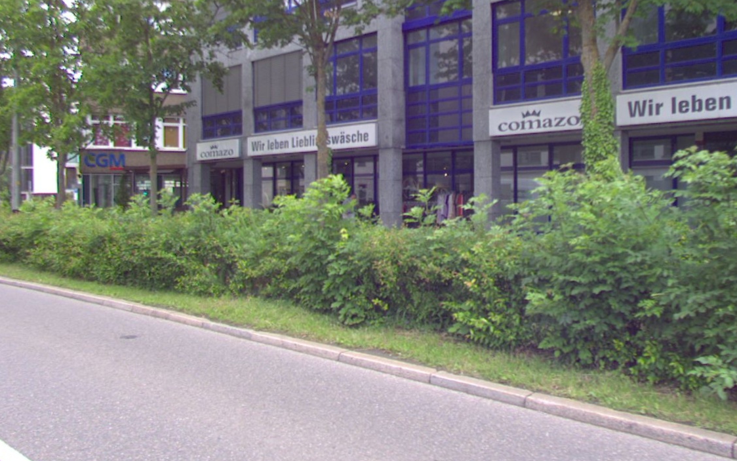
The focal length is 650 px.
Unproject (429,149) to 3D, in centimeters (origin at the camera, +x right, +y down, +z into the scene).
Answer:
(190, -245, 2005)

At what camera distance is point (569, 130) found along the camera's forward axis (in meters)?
15.8

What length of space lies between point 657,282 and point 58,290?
33.3 ft

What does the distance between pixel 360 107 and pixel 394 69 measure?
182 centimetres

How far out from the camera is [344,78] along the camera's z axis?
24.2 meters

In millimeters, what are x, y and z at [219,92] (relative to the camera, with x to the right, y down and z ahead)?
(-5488, -5001, 24542)

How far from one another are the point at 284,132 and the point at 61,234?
1227 centimetres

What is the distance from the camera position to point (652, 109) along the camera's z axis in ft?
46.6

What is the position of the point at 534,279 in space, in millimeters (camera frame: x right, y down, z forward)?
(1486, 422, 5756)

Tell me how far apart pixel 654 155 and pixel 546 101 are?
3647mm

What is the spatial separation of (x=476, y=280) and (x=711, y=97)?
32.6 ft

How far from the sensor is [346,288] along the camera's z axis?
7472 millimetres

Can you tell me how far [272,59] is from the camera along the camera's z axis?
24637 mm

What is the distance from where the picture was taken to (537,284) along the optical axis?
569cm

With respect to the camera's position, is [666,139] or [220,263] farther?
[666,139]

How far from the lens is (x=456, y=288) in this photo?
692cm

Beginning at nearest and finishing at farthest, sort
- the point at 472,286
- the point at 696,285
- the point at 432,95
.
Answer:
the point at 696,285 → the point at 472,286 → the point at 432,95

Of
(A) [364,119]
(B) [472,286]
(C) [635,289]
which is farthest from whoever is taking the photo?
(A) [364,119]

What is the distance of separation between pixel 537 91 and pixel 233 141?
13.7 meters

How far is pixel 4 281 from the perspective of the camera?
13408 mm

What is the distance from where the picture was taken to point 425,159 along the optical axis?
22.8 m

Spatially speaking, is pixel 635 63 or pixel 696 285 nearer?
pixel 696 285

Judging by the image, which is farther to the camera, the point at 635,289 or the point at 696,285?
the point at 635,289
